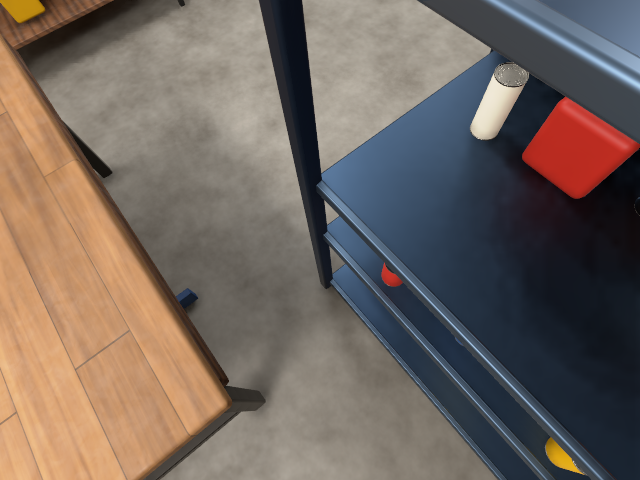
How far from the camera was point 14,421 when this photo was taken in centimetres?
79.9

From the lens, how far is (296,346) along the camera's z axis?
163.0cm

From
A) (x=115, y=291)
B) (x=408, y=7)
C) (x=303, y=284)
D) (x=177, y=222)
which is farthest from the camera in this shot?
(x=408, y=7)

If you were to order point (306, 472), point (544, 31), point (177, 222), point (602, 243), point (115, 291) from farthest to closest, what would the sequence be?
point (177, 222)
point (306, 472)
point (115, 291)
point (602, 243)
point (544, 31)

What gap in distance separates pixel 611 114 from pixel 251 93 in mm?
2257

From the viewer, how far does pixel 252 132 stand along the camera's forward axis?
84.32 inches

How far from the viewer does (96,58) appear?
2.494 m

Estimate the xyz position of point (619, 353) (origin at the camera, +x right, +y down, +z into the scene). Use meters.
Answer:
(0.589, 0.223, 0.724)

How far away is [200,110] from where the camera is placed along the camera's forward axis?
2.239 meters

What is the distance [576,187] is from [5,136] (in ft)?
5.242

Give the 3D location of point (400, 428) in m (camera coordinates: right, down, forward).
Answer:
(0.322, 0.754, 1.472)

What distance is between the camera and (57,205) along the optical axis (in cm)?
102.4

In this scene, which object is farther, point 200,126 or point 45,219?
point 200,126

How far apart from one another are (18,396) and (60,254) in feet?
1.119

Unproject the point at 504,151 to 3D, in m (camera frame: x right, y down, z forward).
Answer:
(0.468, -0.224, 0.933)

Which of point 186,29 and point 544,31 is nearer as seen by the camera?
point 544,31

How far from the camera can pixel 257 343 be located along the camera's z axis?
64.82 inches

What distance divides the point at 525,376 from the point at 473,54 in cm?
217.5

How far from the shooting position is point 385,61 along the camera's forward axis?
7.555 feet

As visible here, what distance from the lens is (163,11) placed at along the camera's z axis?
8.702ft

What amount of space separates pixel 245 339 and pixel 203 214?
70.4cm

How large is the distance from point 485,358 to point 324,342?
0.973m
